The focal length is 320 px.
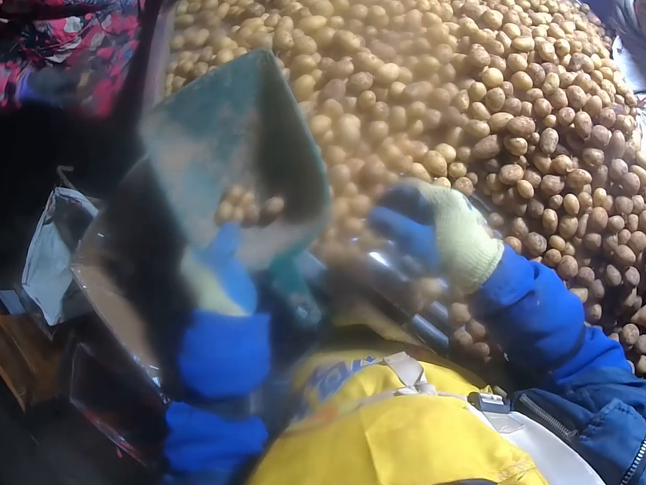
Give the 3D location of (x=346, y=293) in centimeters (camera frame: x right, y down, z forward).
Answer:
(3.1, 6.9, 43.5)

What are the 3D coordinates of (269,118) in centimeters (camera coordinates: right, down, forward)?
(-6.5, -14.7, 35.8)

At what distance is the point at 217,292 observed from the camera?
0.331 metres

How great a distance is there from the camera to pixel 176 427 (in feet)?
0.911

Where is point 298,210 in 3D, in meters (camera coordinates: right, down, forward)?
(-0.030, -0.040, 0.393)

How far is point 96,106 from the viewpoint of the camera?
21.34 inches

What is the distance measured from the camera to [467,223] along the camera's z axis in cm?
27.5

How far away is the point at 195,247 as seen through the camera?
14.17 inches

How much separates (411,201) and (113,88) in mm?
694

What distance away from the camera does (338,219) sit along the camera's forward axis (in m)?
0.436

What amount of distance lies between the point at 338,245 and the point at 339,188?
0.251ft

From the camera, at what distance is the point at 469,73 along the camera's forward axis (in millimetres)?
412

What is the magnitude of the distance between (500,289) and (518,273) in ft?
0.080

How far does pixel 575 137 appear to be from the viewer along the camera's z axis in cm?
33.4

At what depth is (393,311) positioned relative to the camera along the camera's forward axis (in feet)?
1.421
